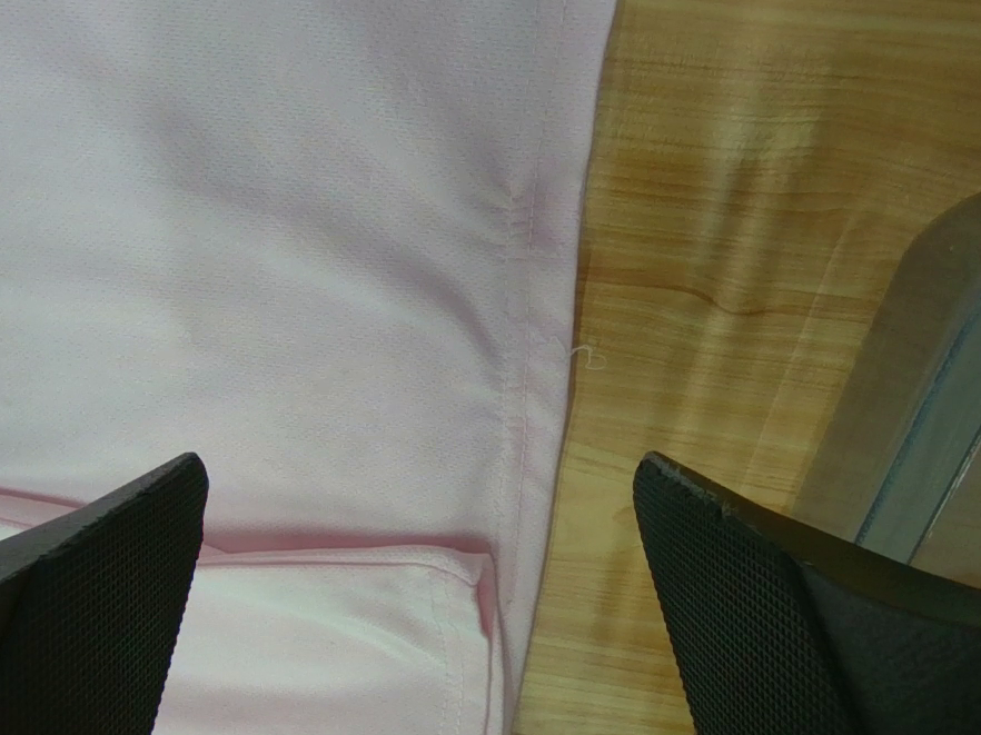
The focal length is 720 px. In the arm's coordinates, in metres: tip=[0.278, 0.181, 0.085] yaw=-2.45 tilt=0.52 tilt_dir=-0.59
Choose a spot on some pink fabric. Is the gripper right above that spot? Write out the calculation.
Pink fabric: at (151, 218)
Spot straight below the gripper: (465, 343)
Offset right in the image ~ -0.096 m
Offset up in the image ~ 0.036 m
Image right, in the arm's axes = (cos(yaw), sin(yaw)) = (cos(-2.45), sin(-2.45)) = (-0.770, -0.638)
Image up, in the arm's axes = (-sin(yaw), cos(yaw)) = (0.638, -0.770)
Move = offset right * image right + offset up * image up = -0.096 * (-0.770, -0.638) + 0.036 * (0.638, -0.770) = (0.097, 0.034) m
New position = tip + move = (0.278, 0.181) + (0.097, 0.034) = (0.375, 0.215) m
Distance to move = sqrt(0.097**2 + 0.034**2) = 0.103 m
Lined up (within 0.02 m)? 0.103 >= 0.02, so no
